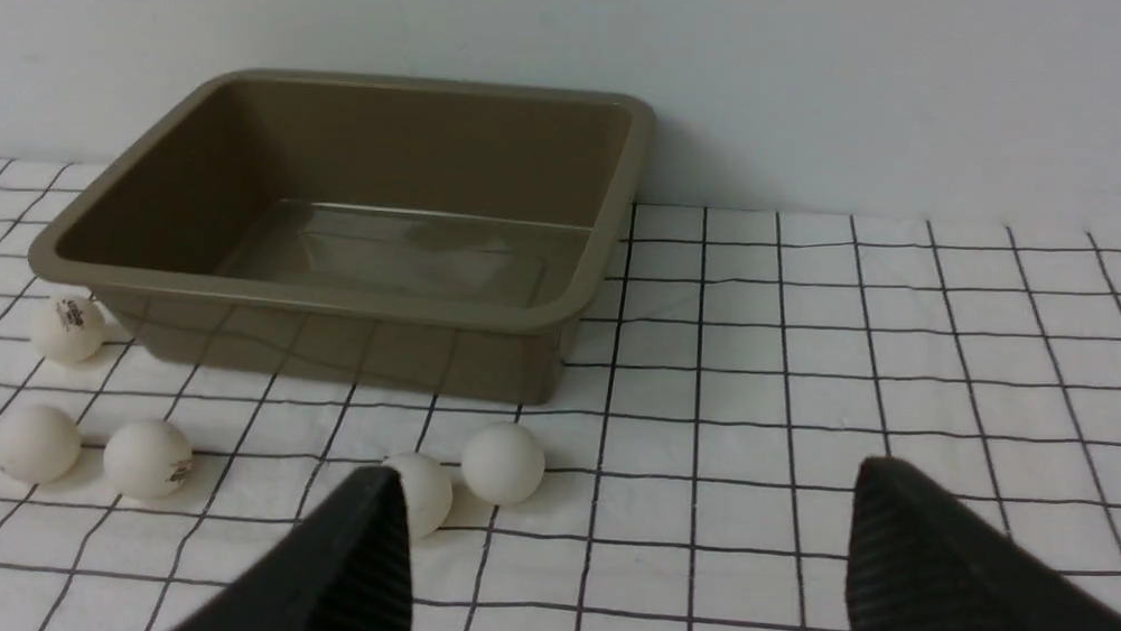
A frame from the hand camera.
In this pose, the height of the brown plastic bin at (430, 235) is 9 centimetres.
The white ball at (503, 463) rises 4 centimetres from the table.
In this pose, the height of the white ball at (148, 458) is 4 centimetres.
